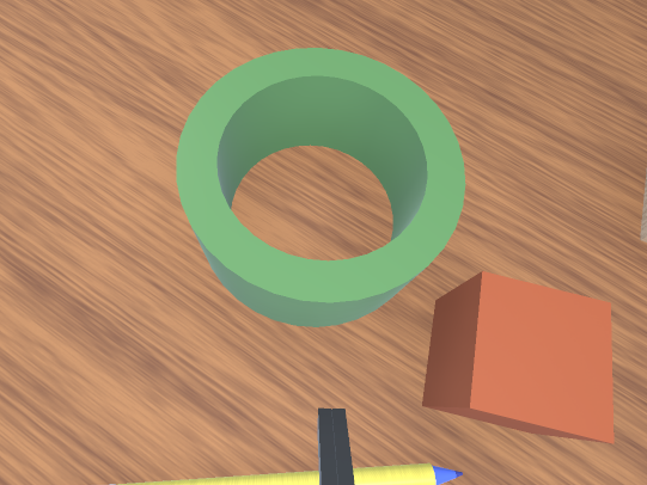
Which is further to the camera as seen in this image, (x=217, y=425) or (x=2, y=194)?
(x=2, y=194)

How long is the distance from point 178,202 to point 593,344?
0.563ft

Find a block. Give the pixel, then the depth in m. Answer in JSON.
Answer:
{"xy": [523, 358], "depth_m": 0.137}

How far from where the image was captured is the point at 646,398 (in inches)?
7.23

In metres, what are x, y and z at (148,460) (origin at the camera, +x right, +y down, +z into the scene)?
(-0.065, 0.082, 0.155)

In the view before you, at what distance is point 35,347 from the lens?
0.164 metres

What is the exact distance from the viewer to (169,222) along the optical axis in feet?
0.617

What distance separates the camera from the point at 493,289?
0.475 ft

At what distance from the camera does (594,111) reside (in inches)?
9.33

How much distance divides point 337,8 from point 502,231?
155mm

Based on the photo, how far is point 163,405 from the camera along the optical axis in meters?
0.162

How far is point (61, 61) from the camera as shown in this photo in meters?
0.212

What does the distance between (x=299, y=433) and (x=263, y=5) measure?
0.224 meters

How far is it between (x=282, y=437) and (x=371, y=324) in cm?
5.8

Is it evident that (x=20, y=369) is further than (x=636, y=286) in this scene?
No

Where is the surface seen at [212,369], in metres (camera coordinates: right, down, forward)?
(-0.045, 0.051, 0.168)

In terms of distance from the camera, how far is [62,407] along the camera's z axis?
0.517ft
